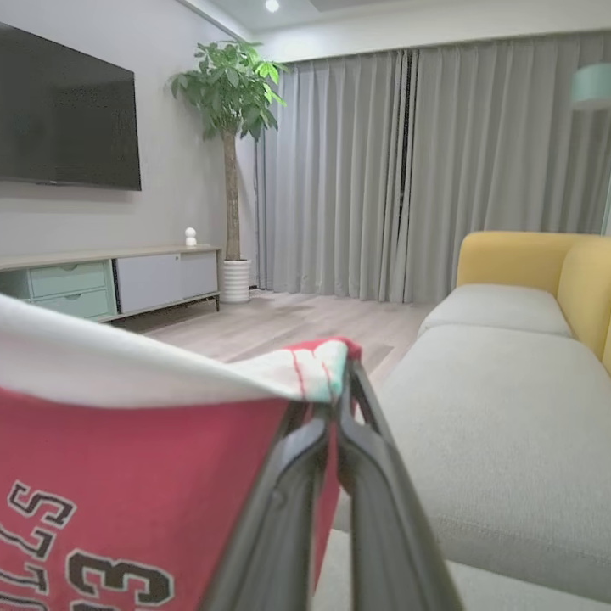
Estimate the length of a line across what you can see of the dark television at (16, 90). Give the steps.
Physical span ≈ 71.3 cm
Edges: (10, 180), (21, 30)
Span in the image = √((21 - 10)² + (180 - 30)²) = 150 px
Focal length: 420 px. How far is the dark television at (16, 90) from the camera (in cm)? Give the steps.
Distance from the camera = focal length × physical span / span in the image = 420 × 71.3 / 150 = 199.6 cm
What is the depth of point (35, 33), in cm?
203.3
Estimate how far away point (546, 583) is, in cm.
49.8
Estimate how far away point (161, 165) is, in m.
2.93
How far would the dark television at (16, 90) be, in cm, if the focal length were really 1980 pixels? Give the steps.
Distance from the camera = focal length × physical span / span in the image = 1980 × 71.3 / 150 = 941.2 cm
